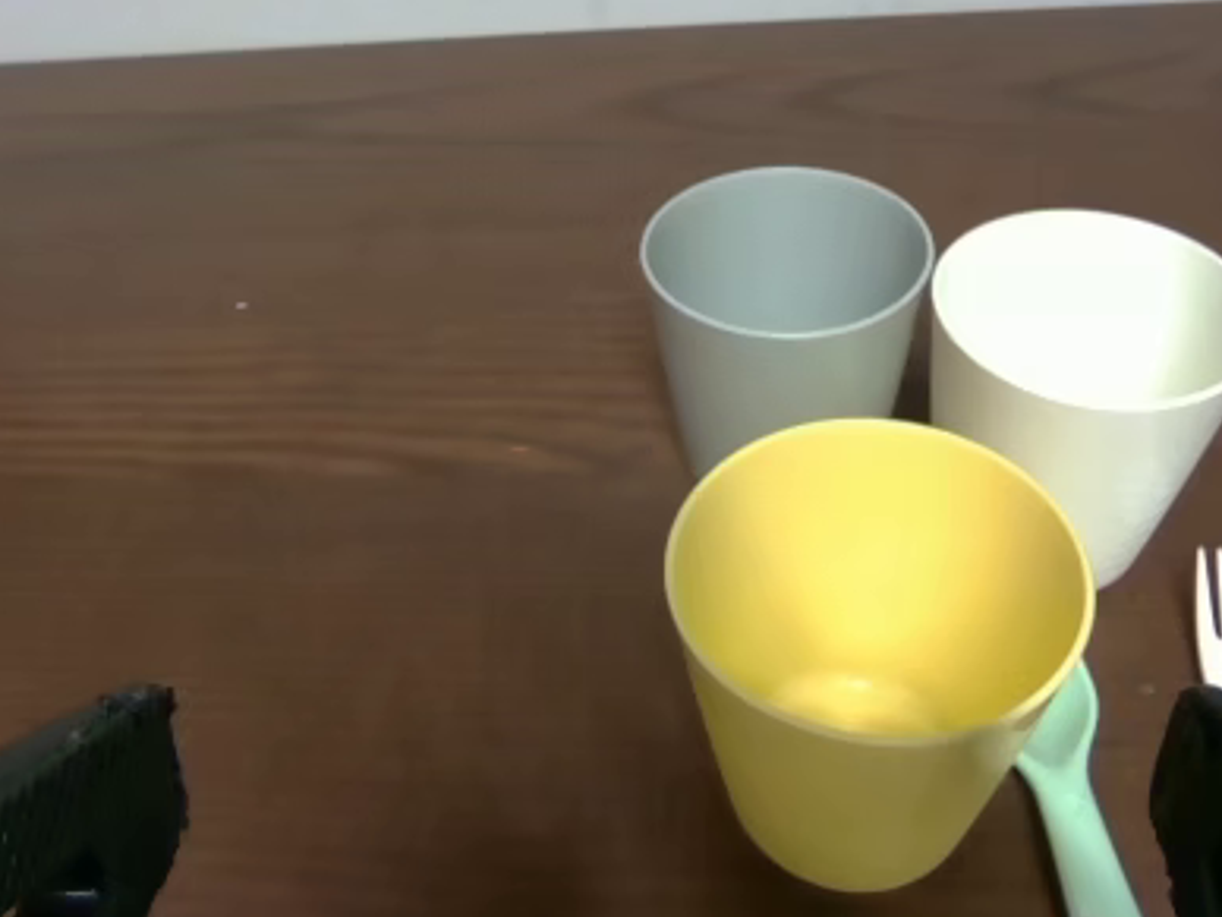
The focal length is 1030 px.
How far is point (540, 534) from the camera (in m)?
0.31
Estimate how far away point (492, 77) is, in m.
0.55
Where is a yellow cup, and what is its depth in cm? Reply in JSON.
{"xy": [880, 581], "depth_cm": 23.8}
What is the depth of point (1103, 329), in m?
0.28
